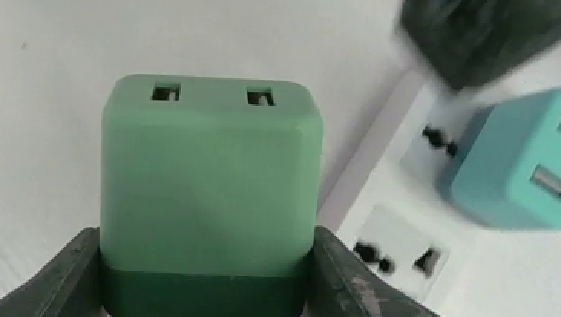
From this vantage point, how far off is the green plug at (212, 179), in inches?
4.6 in
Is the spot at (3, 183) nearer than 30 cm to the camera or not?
yes
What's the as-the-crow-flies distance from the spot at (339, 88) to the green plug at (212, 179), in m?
0.162 m
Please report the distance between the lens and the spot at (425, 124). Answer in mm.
247 mm
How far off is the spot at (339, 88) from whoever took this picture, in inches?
10.7 in
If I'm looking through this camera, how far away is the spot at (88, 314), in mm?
109 mm
